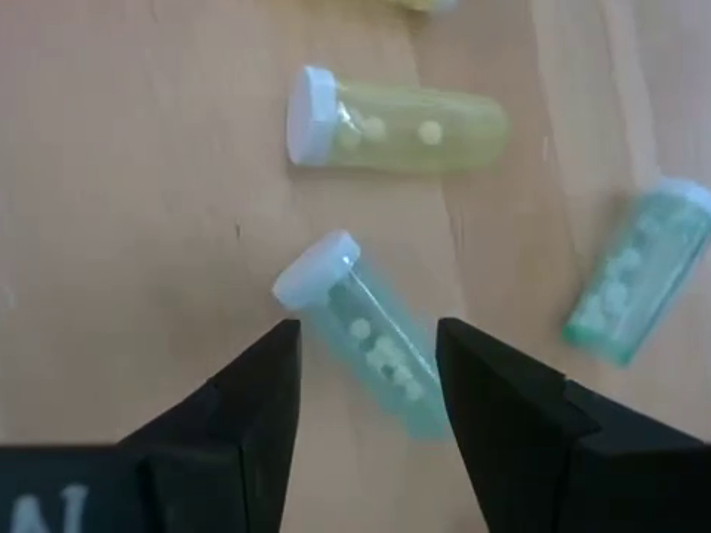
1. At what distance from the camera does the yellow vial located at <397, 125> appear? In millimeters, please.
134 millimeters, roughly.
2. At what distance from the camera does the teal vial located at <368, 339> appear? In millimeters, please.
128 millimeters, roughly.
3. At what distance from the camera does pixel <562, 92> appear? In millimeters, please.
174 millimeters, roughly.
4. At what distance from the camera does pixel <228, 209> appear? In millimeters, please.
136 millimeters, roughly.
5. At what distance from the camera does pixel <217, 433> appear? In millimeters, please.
60 millimeters, roughly.
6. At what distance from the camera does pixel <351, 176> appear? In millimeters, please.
148 millimeters, roughly.
